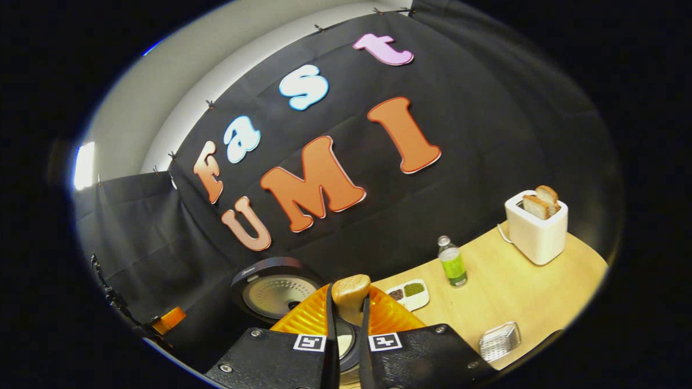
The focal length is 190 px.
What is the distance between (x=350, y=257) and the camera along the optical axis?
0.723 m

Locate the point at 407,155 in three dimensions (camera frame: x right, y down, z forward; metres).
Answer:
(0.206, -0.149, 0.586)

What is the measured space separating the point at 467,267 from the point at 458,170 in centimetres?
37.0

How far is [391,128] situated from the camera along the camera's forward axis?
1.890 ft

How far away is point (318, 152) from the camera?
64.8 centimetres

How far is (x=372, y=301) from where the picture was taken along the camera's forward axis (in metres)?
0.104

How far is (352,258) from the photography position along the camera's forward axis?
0.722 meters

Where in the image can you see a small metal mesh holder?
(499,341)

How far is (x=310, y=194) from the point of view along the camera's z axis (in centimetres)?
69.2

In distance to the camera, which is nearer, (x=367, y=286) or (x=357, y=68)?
(x=367, y=286)

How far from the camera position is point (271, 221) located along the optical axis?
76.4 cm

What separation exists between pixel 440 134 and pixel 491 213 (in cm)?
39.4

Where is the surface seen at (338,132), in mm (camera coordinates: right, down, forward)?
(-27, -247, 618)

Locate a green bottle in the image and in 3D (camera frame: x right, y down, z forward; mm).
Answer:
(451,267), at (265, 204, 371)

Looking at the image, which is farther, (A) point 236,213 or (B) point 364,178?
(A) point 236,213

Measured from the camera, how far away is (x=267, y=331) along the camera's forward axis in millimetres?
58

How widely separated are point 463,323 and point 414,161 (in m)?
0.569

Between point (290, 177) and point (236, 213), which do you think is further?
point (236, 213)

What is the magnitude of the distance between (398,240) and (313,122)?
592 millimetres
